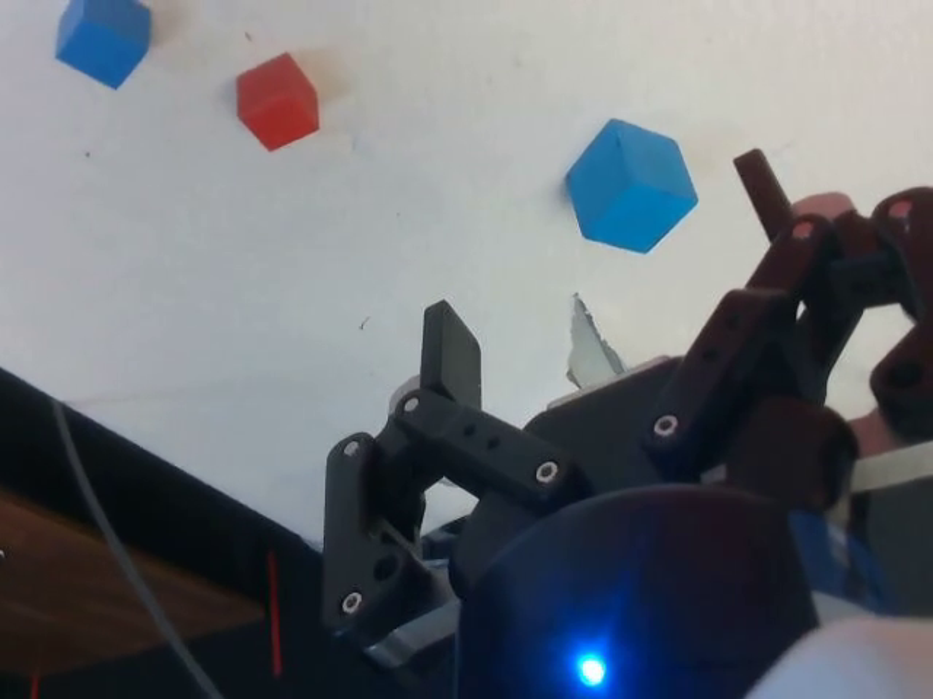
how wide would u say the blue cube at x=630, y=188 is
1: 77 mm
2: 159 mm

1

How wide should I open the fingers to get around the small red block?
1: 27 mm
2: 17 mm
3: 42 mm
4: 11 mm

3

At what distance from the camera does the blue cube at x=630, y=188 appear?
1: 484 mm
2: 681 mm

1

